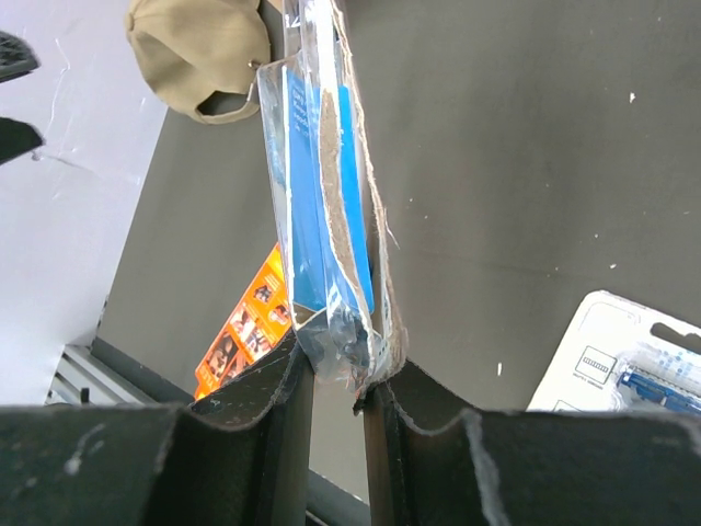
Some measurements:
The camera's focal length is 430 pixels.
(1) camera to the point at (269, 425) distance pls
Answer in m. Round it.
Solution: Approximately 0.06 m.
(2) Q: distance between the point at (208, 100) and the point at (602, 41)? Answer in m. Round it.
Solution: Around 0.43 m, point to point.
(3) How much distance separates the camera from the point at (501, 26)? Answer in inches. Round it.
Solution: That's 13 in.
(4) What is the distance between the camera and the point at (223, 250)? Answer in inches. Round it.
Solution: I'd say 18 in.
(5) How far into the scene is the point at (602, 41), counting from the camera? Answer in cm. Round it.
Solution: 28 cm.
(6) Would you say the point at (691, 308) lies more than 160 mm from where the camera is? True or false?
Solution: true
